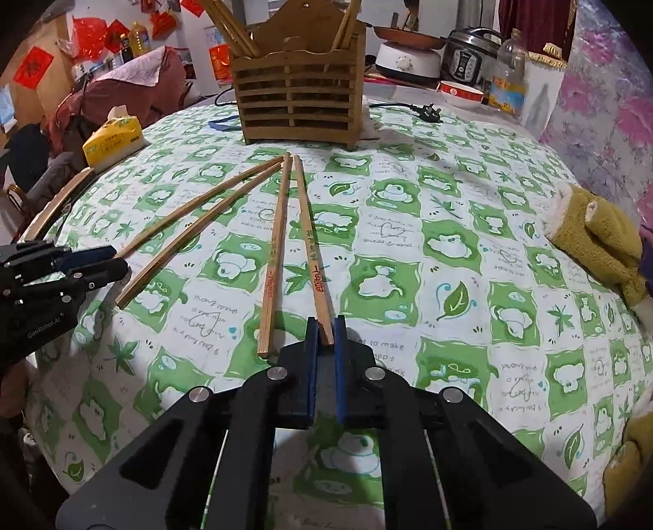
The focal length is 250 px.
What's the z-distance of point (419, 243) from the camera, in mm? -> Around 161 millimeters.
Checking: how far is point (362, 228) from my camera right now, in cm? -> Estimated at 17.2 centimeters.
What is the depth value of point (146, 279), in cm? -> The camera is 14.4 centimeters from point (146, 279).
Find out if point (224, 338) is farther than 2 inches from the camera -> Yep
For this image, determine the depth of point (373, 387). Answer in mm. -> Around 68 millimeters.
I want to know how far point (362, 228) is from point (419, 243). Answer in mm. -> That's roughly 41 millimeters.
